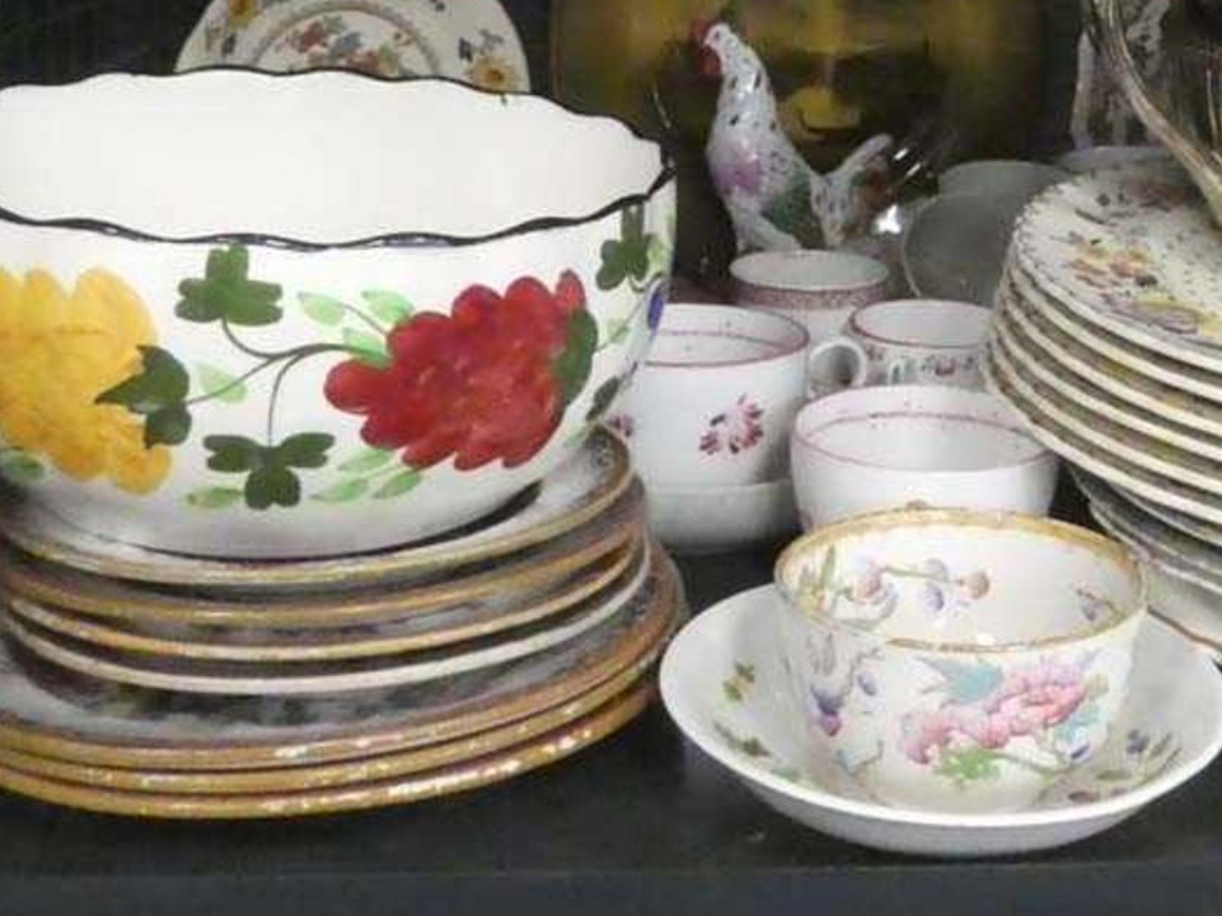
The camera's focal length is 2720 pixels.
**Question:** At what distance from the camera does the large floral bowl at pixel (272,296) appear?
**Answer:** about 63.9 cm

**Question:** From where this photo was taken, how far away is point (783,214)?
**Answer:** about 103.7 cm

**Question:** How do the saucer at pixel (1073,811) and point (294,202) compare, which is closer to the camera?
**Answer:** the saucer at pixel (1073,811)

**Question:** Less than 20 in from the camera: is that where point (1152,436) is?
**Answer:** nope

